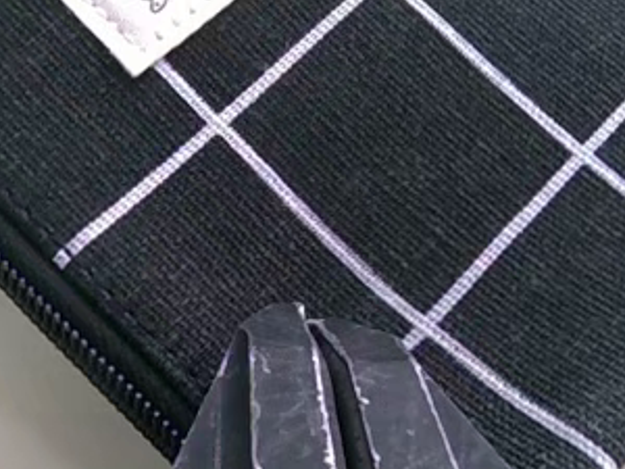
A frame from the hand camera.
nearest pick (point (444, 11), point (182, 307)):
point (182, 307)
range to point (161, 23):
115mm
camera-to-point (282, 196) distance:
110mm
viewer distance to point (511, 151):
118mm
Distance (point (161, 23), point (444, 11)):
42mm
